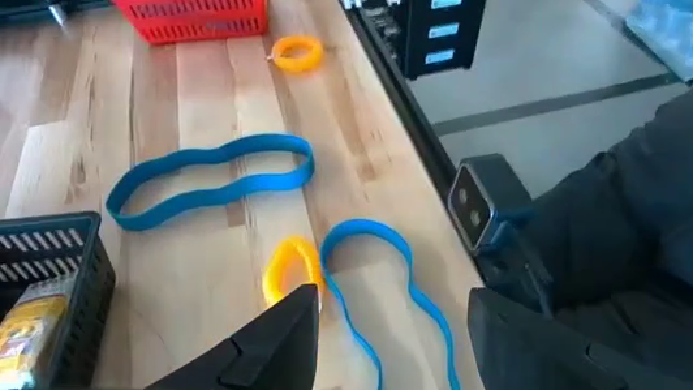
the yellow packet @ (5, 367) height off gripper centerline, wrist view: Down: 2.5 in
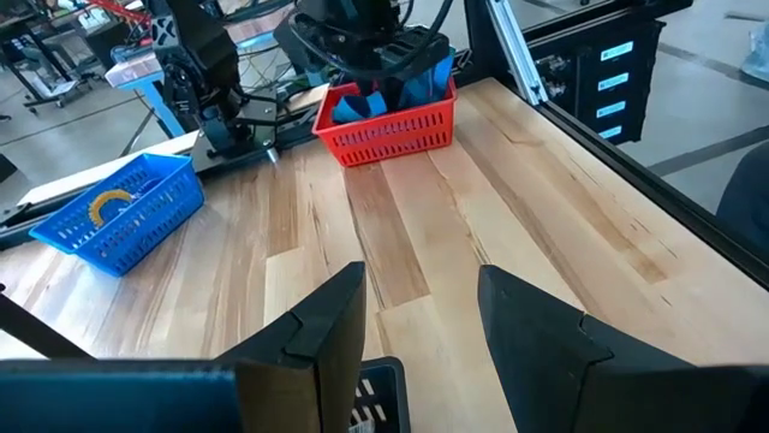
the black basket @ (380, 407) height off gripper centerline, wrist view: Down: 4.4 in
